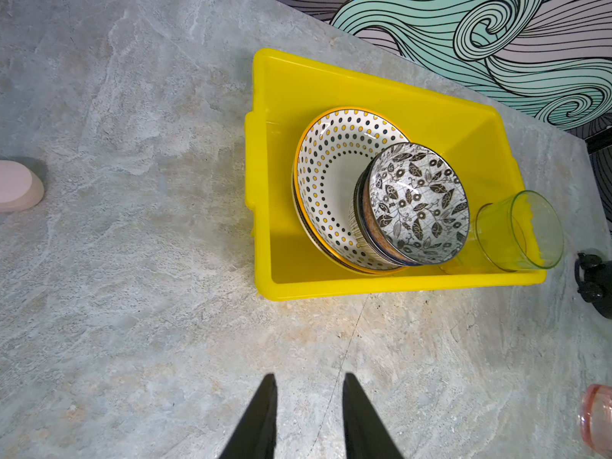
What depth would a depth sensor at the camera report for the spot at (x=236, y=90)? (Unit: metres) Digits only. 0.368
Determine whether the spot at (x=195, y=177) or the spot at (x=591, y=368) is closer to the camera. spot at (x=195, y=177)
Which sits closer to the camera, the spot at (x=446, y=183) or the spot at (x=506, y=371), in this frame? spot at (x=446, y=183)
please estimate depth for the spot at (x=546, y=185)
(Unit: metres) Digits only. 0.547
From this vantage point, how far off is the spot at (x=5, y=424)? (Unit: metres) Digits only. 0.209
Any idea how far the spot at (x=236, y=90) is from the spot at (x=591, y=368)? (Unit: metres) Digits only. 0.727
